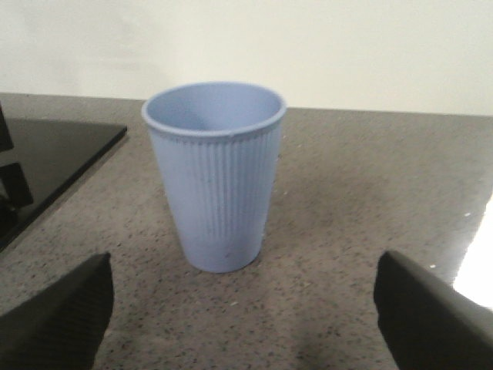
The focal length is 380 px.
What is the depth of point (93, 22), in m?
0.500
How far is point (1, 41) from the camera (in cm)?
52.9
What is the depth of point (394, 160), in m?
0.387
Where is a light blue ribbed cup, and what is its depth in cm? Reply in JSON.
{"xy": [226, 169], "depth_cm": 20.3}
